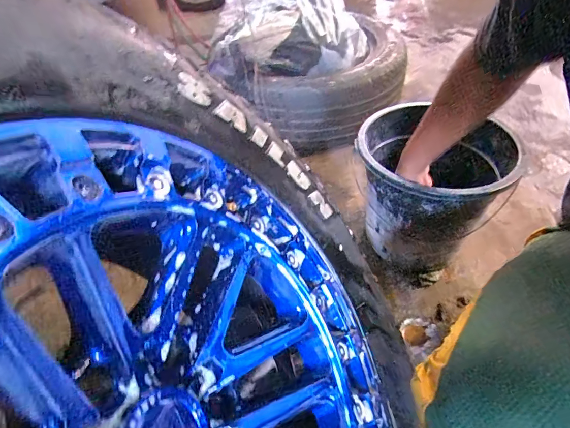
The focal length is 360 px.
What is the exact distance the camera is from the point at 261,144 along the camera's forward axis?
0.394 meters

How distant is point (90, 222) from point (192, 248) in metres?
0.097

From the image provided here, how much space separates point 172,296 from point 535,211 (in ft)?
3.216

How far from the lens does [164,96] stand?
302mm

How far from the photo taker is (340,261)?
1.490 feet

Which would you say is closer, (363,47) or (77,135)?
(77,135)

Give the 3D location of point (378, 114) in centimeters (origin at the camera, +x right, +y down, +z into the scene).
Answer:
(20.1, -21.4, 76.3)

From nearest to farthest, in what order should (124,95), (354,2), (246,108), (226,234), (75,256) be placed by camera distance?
(75,256) < (124,95) < (226,234) < (246,108) < (354,2)

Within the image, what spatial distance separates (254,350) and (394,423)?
191 mm

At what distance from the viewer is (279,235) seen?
40.6 centimetres

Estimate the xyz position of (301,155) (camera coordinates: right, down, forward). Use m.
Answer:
(0.050, -0.179, 1.088)

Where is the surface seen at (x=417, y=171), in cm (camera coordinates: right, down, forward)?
(22.9, -7.3, 61.5)

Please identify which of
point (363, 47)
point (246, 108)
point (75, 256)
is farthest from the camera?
point (363, 47)

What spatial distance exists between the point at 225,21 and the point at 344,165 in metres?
0.699

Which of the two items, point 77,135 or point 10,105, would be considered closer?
point 10,105

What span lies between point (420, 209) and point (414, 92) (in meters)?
0.874

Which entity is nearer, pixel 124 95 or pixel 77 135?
pixel 77 135

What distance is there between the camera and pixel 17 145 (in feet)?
0.665

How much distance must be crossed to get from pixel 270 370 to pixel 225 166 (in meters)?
0.216

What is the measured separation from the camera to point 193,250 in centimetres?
31.4

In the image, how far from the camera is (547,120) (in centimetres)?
112.3

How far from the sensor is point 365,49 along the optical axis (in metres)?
1.199

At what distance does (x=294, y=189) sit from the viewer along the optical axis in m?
0.428
